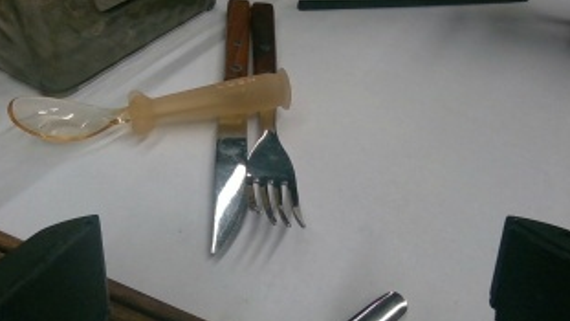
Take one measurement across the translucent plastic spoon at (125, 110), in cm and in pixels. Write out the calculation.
Real size ≈ 12.8 cm
Edges: (15, 122), (290, 94)
Apparent size = √((290 − 15)² + (122 − 94)²) = 276 px
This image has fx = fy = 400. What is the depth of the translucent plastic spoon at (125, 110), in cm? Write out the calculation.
Distance = focal length × real size / apparent size = 400 × 12.8 / 276 = 18.6 cm
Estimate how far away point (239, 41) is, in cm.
24.2
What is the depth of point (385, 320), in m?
0.14
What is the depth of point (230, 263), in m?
0.15
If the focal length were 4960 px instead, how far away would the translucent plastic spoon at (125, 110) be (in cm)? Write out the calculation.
Distance = focal length × real size / apparent size = 4960 × 12.8 / 276 = 230.0 cm
